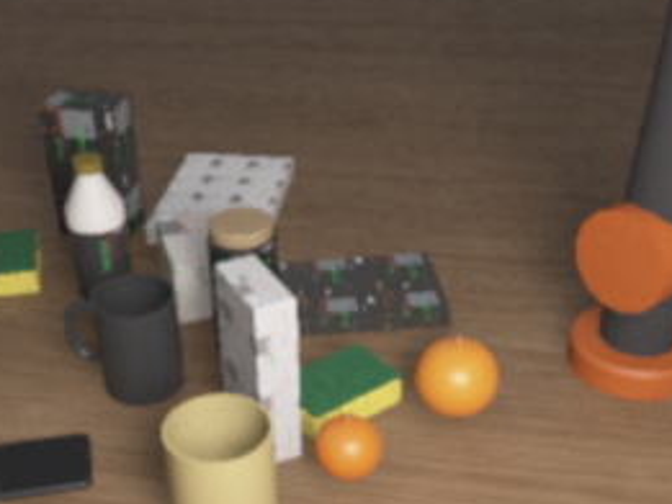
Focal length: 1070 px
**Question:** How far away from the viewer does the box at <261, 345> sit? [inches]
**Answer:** About 34.9 inches.

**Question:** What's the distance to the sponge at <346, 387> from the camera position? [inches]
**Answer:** About 39.5 inches.

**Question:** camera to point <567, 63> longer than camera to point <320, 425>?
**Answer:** Yes.

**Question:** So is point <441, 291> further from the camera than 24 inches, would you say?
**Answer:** Yes.

